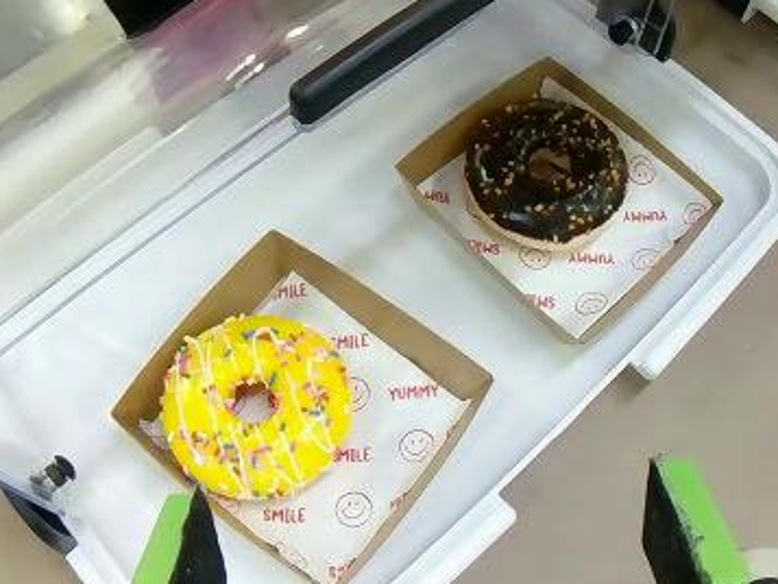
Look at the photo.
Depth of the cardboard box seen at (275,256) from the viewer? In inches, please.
16.2 inches
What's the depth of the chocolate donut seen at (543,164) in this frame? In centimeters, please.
43.6 centimeters
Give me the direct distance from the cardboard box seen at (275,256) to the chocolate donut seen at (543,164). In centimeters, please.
15.6 centimeters
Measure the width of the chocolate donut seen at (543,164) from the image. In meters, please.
0.091 meters
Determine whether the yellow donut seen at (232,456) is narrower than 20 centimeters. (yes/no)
yes
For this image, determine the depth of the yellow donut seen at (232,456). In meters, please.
0.353 meters
